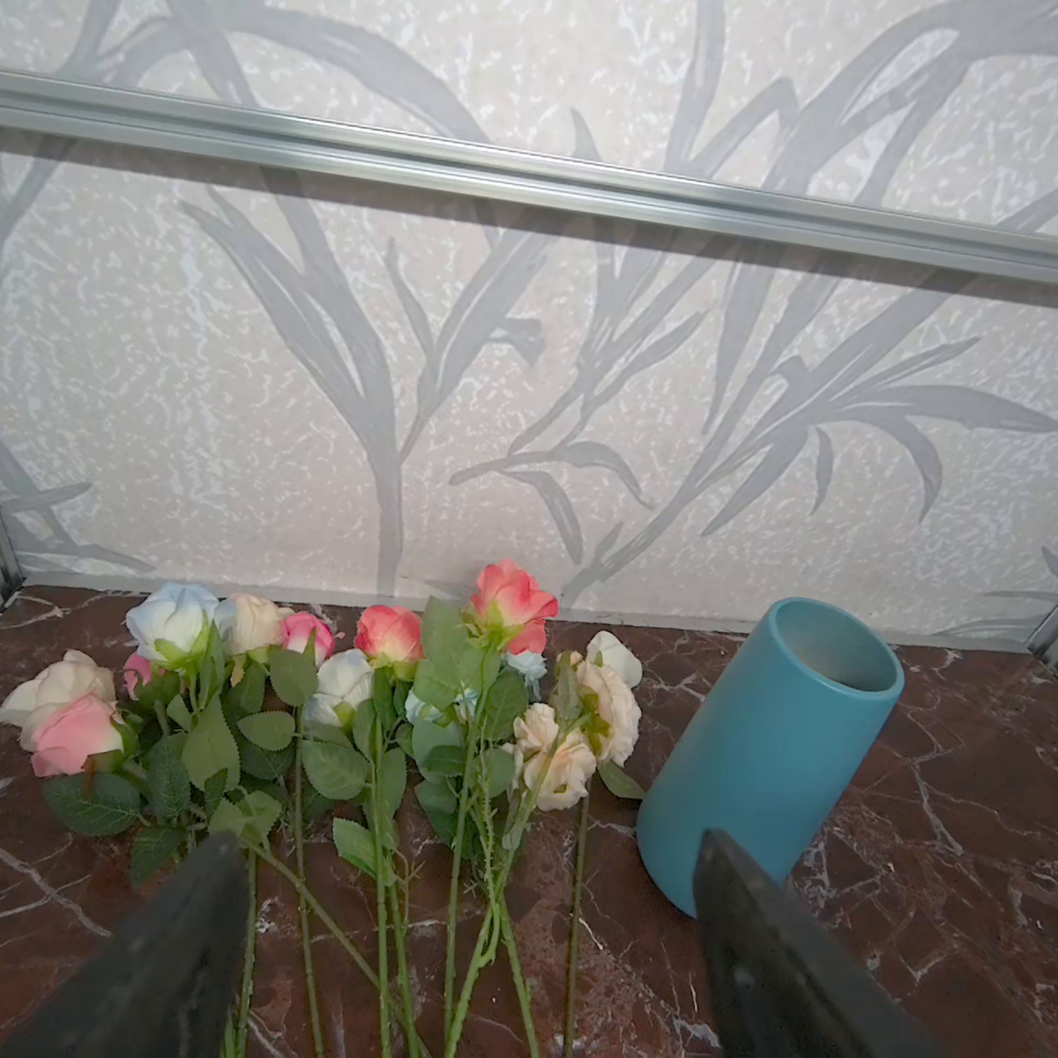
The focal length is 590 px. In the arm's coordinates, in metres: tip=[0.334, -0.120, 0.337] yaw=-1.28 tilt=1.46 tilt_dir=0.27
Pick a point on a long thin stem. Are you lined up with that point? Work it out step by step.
Long thin stem: pixel (586, 799)
Going straight down, the gripper lands: below the picture
Offset right in the picture ≈ 0.147 m
Offset up in the picture ≈ 0.233 m
Picture right, in the arm's axes = (cos(yaw), sin(yaw)) = (cos(-1.28), sin(-1.28)) = (0.287, -0.958)
Picture up, in the arm's axes = (-sin(yaw), cos(yaw)) = (0.958, 0.287)
Move = offset right × picture right + offset up × picture up = 0.147 × (0.287, -0.958) + 0.233 × (0.958, 0.287) = (0.265, -0.074) m
Target = tip + move = (0.334, -0.120) + (0.265, -0.074) = (0.599, -0.194) m
Distance to move = √(0.265² + (-0.074)²) = 0.275 m
Lined up (within 0.02 m)? 0.275 ≥ 0.02, so no
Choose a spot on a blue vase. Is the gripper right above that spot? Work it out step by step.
Blue vase: pixel (780, 736)
Going straight down, the gripper lands: below the picture
Offset right in the picture ≈ 0.200 m
Offset up in the picture ≈ 0.162 m
Picture right, in the arm's axes = (cos(yaw), sin(yaw)) = (cos(-1.28), sin(-1.28)) = (0.287, -0.958)
Picture up, in the arm's axes = (-sin(yaw), cos(yaw)) = (0.958, 0.287)
Move = offset right × picture right + offset up × picture up = 0.200 × (0.287, -0.958) + 0.162 × (0.958, 0.287) = (0.213, -0.145) m
Target = tip + move = (0.334, -0.120) + (0.213, -0.145) = (0.547, -0.265) m
Distance to move = √(0.213² + (-0.145)²) = 0.258 m
Lined up (within 0.02 m)? 0.258 ≥ 0.02, so no
